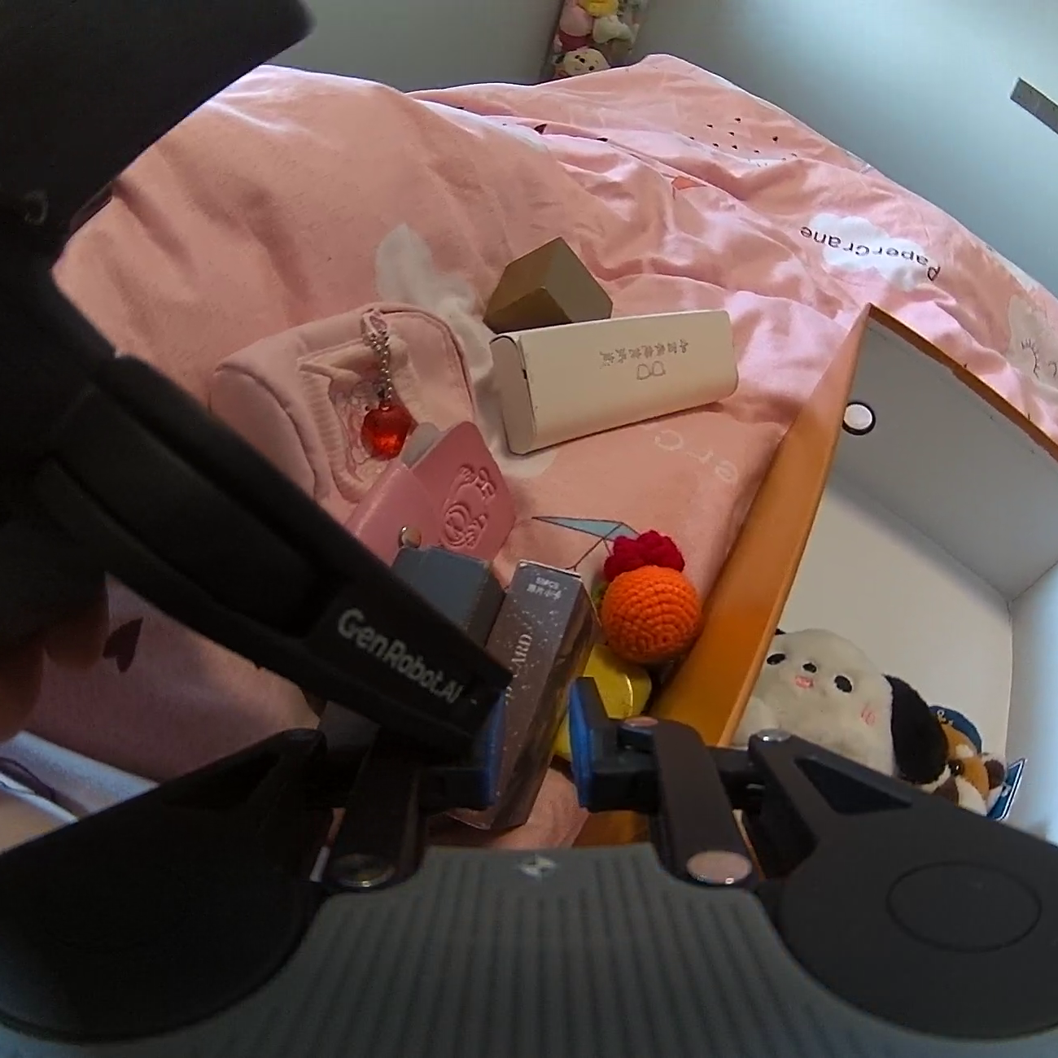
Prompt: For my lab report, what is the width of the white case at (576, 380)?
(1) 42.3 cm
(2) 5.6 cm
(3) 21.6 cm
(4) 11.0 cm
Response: (2) 5.6 cm

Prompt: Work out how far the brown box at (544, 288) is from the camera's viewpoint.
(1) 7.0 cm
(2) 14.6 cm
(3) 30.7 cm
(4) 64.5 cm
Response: (3) 30.7 cm

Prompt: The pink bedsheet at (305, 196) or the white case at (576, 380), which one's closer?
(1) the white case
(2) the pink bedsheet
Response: (2) the pink bedsheet

